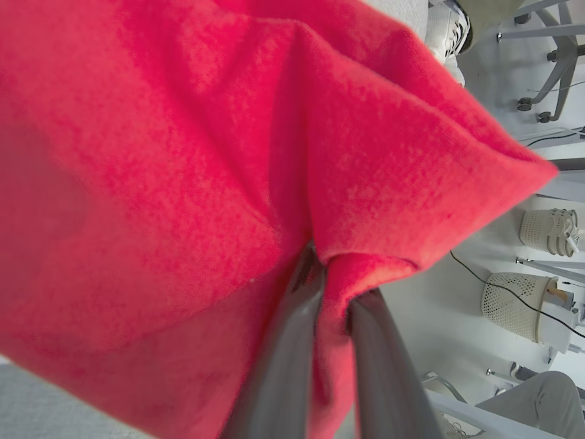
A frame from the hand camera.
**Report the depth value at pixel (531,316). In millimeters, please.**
Its depth is about 1170 mm.

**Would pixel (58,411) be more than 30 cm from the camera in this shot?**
nope

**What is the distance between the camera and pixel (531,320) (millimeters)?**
I'd estimate 1171 mm.

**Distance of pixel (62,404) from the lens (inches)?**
It's about 5.7 in away.

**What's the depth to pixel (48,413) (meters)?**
Pixel (48,413) sits about 0.141 m away.

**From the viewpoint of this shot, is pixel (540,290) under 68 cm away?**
nope

